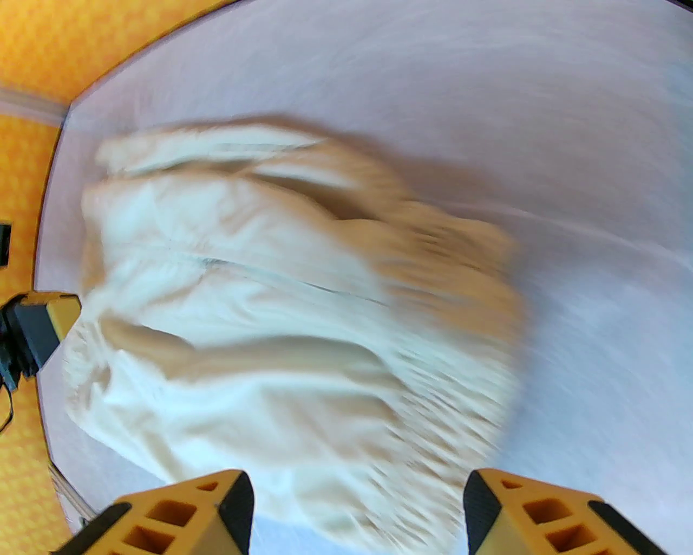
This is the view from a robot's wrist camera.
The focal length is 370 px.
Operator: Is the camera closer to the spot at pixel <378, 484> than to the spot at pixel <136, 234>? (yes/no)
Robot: Yes
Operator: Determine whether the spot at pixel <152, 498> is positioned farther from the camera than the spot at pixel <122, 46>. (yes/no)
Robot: No
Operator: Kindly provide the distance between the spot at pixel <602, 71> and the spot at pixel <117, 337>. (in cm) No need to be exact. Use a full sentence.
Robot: Measured in 3D, the distance from the spot at pixel <602, 71> to the spot at pixel <117, 337> is 44 cm.
